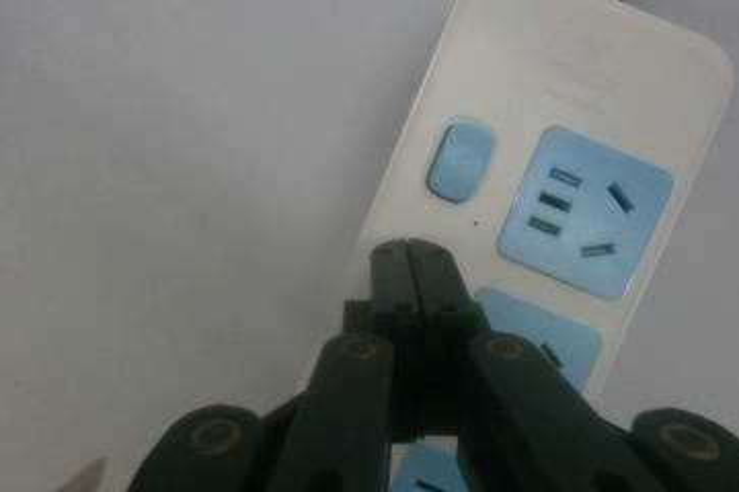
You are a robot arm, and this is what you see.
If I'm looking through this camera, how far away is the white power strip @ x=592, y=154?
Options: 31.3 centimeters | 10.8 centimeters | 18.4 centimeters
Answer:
10.8 centimeters
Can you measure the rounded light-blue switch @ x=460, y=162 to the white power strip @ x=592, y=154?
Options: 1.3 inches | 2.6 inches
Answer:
1.3 inches
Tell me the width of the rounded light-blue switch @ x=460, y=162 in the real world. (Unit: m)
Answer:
0.012 meters
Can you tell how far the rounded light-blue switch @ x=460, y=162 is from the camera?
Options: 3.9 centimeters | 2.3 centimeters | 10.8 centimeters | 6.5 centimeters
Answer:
10.8 centimeters
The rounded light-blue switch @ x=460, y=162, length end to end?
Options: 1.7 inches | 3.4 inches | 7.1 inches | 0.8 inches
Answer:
0.8 inches
